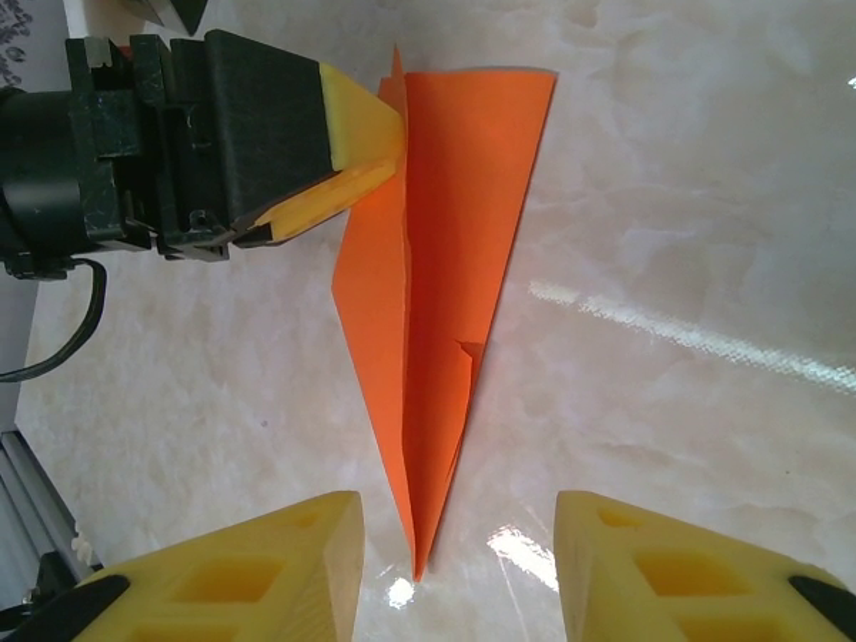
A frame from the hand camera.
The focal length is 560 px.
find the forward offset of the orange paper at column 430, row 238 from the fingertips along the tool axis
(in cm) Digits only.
15
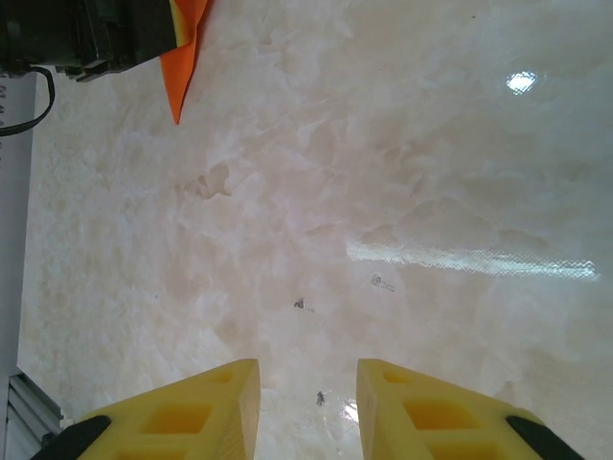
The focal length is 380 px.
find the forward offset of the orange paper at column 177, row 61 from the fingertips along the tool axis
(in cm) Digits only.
29
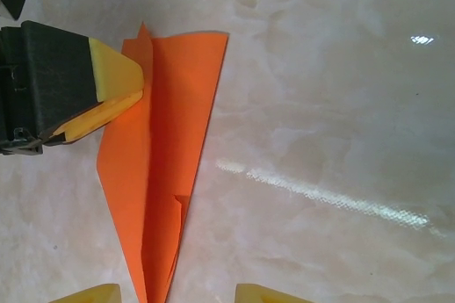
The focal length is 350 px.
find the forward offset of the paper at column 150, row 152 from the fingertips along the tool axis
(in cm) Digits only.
14
